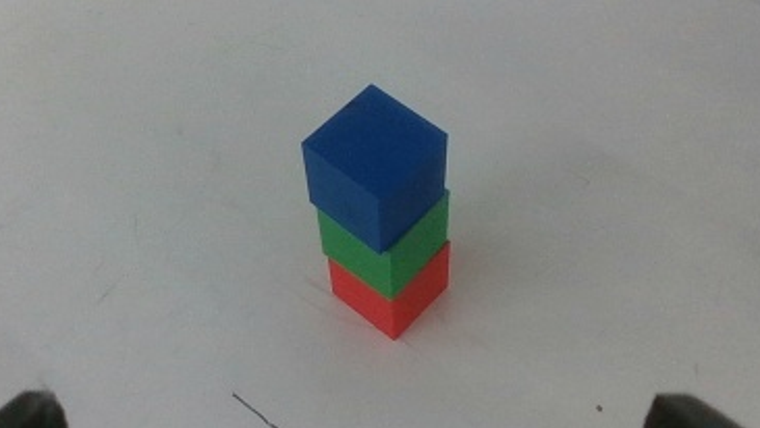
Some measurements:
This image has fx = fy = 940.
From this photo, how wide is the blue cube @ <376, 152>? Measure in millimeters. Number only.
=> 67
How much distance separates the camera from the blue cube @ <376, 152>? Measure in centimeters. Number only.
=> 43.8
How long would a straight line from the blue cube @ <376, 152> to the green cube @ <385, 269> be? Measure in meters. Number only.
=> 0.072
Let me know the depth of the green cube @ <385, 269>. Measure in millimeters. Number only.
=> 481
